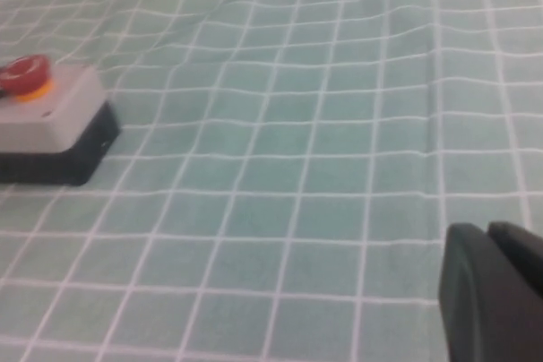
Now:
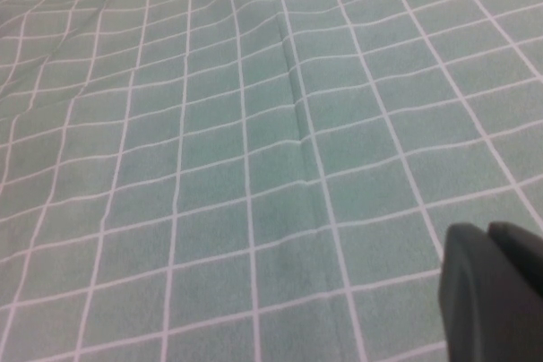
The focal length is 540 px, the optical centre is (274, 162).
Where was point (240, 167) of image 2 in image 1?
[365, 164]
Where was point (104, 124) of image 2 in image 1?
[248, 93]
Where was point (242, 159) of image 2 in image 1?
[368, 157]
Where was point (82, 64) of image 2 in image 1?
[236, 31]
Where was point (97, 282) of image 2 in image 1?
[224, 234]
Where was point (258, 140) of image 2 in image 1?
[386, 143]
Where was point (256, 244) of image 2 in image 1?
[369, 239]
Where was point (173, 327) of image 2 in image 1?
[284, 292]
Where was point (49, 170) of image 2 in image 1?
[196, 124]
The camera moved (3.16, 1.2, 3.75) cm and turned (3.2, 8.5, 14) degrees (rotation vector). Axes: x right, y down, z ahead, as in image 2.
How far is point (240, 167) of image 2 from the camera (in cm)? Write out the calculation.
In image 1: (365, 164)
Lens distortion: small
With the camera's turn undone = (365, 164) rotated by (-3.2, -8.5, -14) degrees = (286, 182)
Shift in x = 286 - 240 = 46 px
Pixels from centre = 286 - 274 = 12 px
Depth = (focal length · move right - pixels from centre · move ahead) / shift = (540 · 3.16 - 12 · 3.75) / 46 = (1706.4 - 45) / 46 = 1661.4 / 46 = 36.1 cm
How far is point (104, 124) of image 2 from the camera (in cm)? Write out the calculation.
In image 1: (248, 93)
Lens distortion: small
With the camera's turn undone = (248, 93) rotated by (-3.2, -8.5, -14) degrees = (155, 140)
Shift in x = 155 - 104 = 51 px
Pixels from centre = 155 - 274 = -119 px
Depth = (focal length · move right - pixels from centre · move ahead) / shift = (540 · 3.16 - (-119) · 3.75) / 51 = (1706.4 - (-446.25)) / 51 = 2152.65 / 51 = 42.2 cm
